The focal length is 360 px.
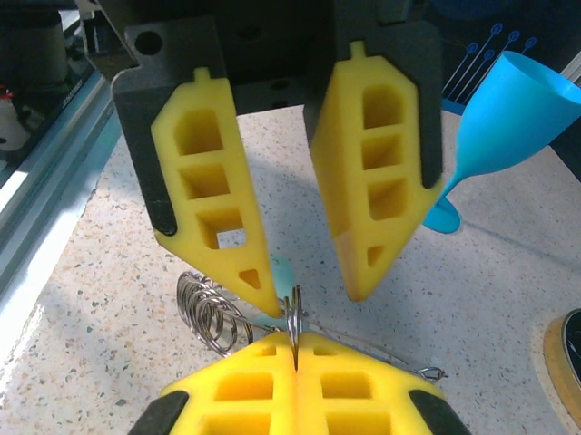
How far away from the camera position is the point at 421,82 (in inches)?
3.45

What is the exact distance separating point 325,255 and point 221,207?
23.1 centimetres

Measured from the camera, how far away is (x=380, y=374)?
2.70 inches

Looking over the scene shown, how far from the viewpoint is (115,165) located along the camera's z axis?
0.30 meters

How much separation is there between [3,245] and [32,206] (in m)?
0.04

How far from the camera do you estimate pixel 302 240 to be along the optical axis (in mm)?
314

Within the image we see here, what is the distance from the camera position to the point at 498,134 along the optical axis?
0.30 metres

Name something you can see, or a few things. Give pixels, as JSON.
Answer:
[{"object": "keyring", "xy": [293, 317]}]

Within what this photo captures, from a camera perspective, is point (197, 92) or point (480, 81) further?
point (480, 81)

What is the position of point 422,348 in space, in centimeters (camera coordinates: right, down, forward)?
(10.4, 10.1, 28.0)

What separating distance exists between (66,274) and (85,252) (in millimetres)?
19

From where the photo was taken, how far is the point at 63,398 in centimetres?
18.5

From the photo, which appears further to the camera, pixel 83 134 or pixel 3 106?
pixel 83 134

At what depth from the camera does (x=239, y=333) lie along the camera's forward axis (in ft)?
0.77

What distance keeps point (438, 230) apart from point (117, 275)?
314 millimetres

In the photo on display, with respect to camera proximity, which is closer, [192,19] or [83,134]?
[192,19]

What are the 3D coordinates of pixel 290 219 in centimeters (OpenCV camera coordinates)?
(-0.2, -0.1, 32.6)

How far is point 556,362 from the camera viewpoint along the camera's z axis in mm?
304
